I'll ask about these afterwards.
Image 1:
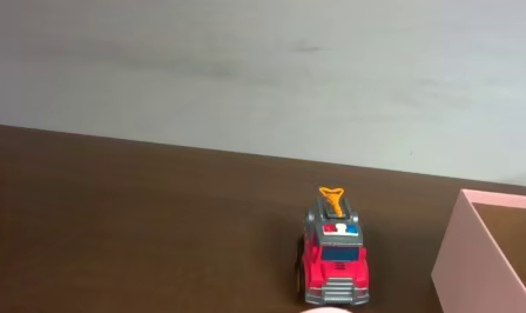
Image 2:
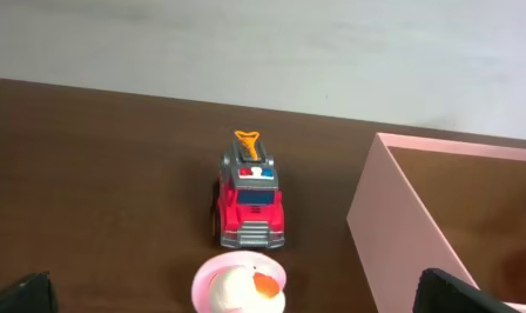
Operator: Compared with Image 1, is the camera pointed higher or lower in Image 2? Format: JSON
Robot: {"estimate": "lower"}
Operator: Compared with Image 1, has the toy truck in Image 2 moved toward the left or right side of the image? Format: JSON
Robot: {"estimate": "left"}
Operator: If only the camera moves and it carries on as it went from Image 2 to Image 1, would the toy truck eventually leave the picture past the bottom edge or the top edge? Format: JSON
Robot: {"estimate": "the bottom edge"}
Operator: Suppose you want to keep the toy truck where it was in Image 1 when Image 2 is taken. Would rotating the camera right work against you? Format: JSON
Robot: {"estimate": "yes"}
